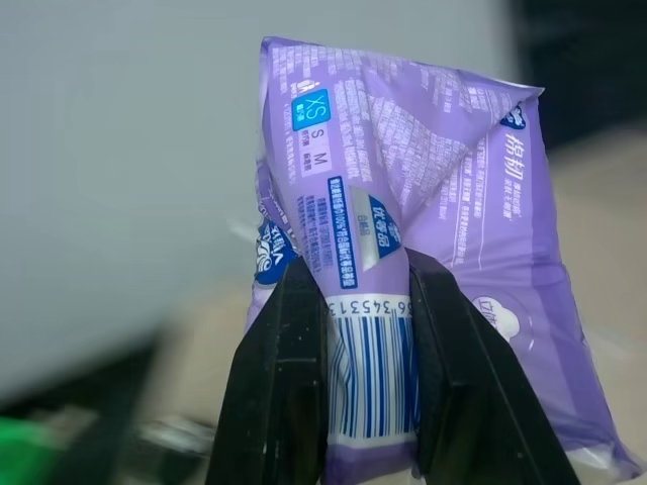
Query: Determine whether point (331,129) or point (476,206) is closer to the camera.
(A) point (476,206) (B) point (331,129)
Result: B
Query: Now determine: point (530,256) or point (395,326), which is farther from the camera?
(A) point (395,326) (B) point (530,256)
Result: B
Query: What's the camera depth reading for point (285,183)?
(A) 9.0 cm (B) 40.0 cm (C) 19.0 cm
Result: A
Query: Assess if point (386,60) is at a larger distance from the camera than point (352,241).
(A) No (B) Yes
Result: B
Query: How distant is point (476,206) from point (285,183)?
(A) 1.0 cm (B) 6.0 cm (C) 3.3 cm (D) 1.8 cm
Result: B
